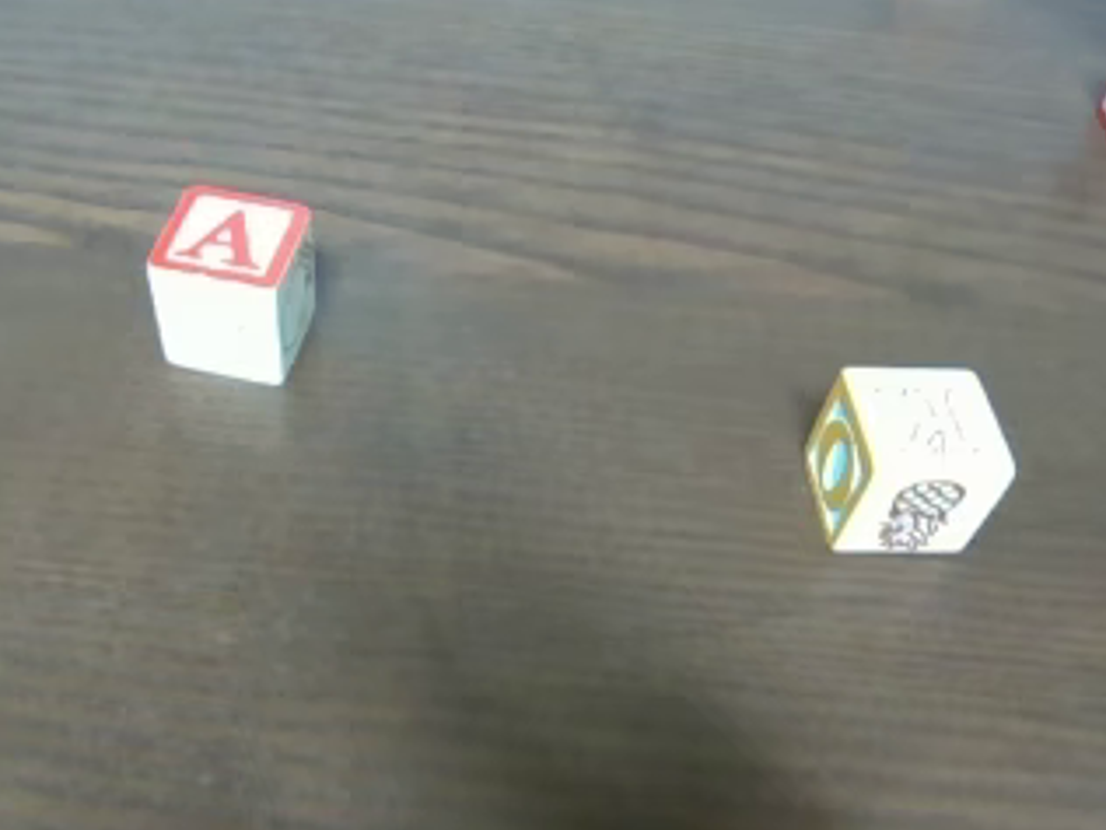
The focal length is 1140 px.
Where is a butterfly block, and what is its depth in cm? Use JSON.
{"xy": [908, 460], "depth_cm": 23.0}
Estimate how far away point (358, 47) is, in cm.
35.6
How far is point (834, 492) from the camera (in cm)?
25.0
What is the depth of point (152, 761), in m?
0.214
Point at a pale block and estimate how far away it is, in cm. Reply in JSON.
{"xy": [232, 257], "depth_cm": 25.1}
